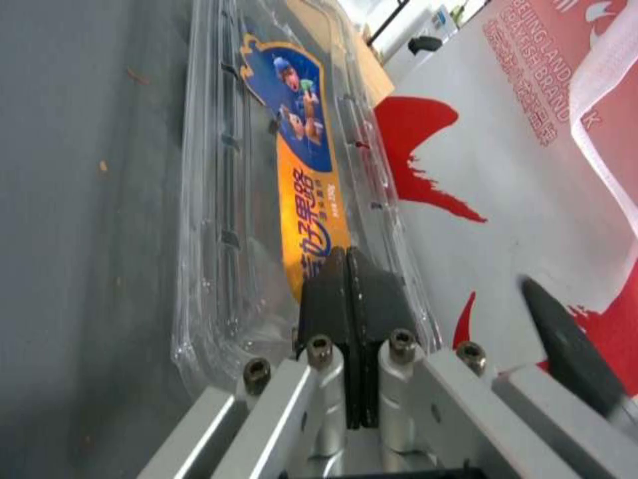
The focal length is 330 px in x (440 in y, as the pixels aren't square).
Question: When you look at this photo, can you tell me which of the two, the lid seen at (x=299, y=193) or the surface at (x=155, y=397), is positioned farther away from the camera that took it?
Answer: It's the lid seen at (x=299, y=193).

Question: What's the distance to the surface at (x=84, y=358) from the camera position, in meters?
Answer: About 0.091 meters from the camera.

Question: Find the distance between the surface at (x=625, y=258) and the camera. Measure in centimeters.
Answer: Roughly 20.8 centimeters from the viewpoint.

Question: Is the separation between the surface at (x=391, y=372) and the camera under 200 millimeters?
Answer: Yes.

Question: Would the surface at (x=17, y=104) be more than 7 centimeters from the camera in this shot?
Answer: Yes.

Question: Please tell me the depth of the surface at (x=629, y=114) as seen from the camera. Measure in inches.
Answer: The surface at (x=629, y=114) sits about 7.9 inches away.

